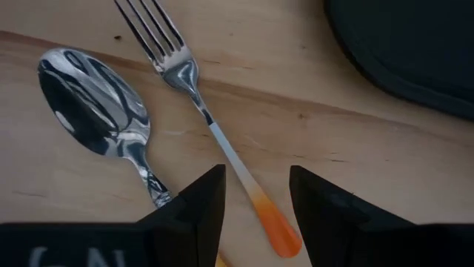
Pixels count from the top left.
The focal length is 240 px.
<question>From the camera's view, is the claim 'the fork at (194, 97) is not right of the spoon at (97, 111)' mistaken?</question>
<answer>yes</answer>
<question>Panning which way, left or right, would bring the spoon at (97, 111) through the centre of the view before it exits?</question>
<answer>left</answer>
